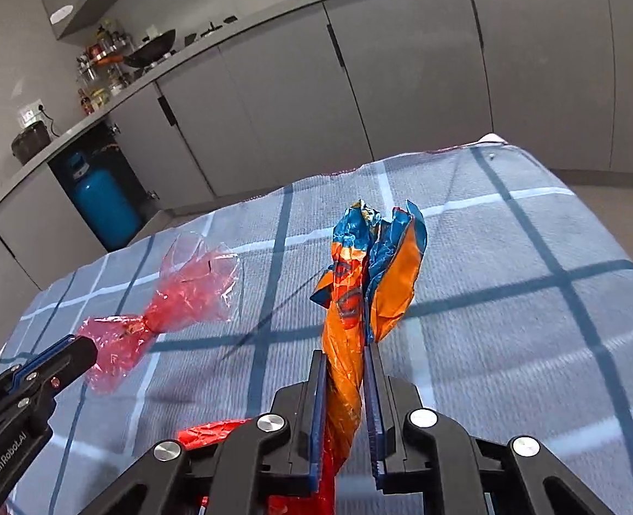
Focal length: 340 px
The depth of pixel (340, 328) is 4.6 in.
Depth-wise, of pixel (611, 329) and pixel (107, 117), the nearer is pixel (611, 329).
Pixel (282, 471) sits 2.5 in from the camera.
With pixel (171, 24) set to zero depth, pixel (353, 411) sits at -55.8 in.
